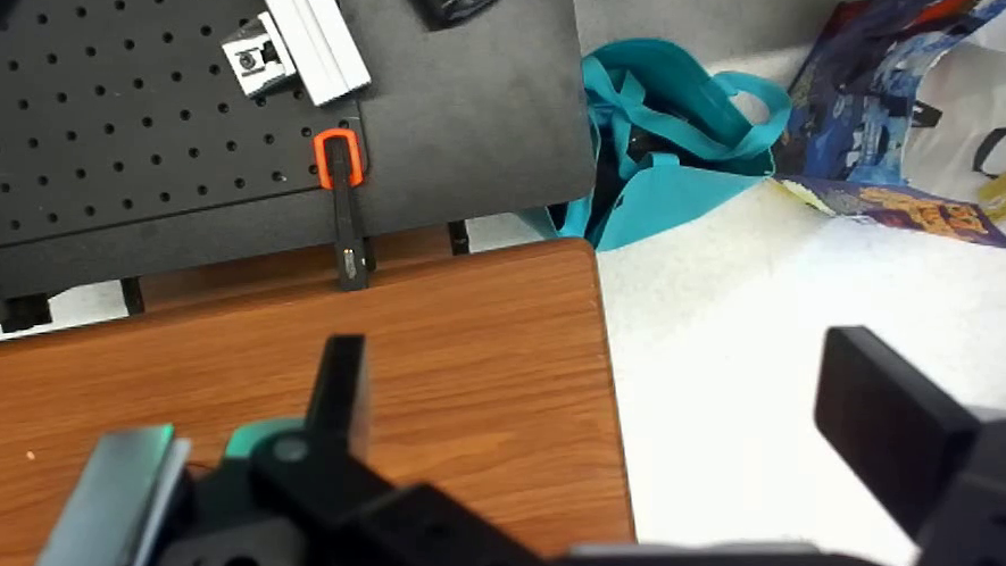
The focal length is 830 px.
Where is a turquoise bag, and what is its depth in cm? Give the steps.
Position in the image: (682, 152)
Endpoints: (652, 235), (693, 57)
Size in the image = sqrt((693 - 652)**2 + (235 - 57)**2) = 183 px
Physical size ~ 22.8 cm
Depth = focal length * physical size / size in the image = 830 * 22.8 / 183 = 103.4 cm
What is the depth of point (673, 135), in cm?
107.2
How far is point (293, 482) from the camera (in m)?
0.11
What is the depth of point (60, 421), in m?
0.57
